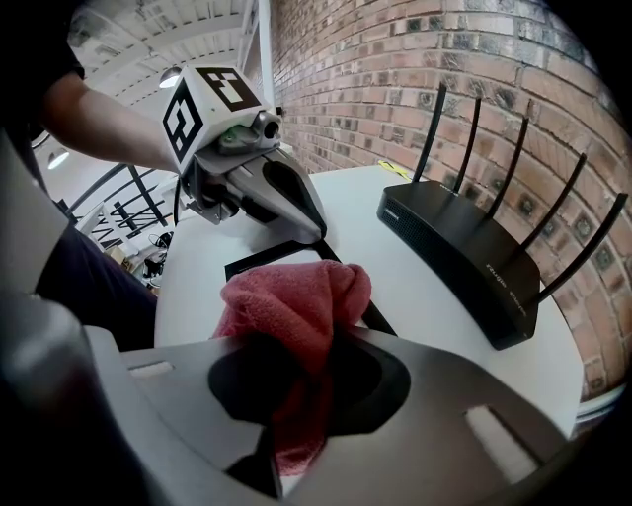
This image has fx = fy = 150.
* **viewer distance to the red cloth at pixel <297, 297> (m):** 0.090
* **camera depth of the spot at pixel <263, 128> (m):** 0.112
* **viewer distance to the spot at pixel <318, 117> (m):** 0.700
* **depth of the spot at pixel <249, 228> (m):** 0.204
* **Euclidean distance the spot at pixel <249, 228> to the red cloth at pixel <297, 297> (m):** 0.153
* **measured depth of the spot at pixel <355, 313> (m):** 0.101
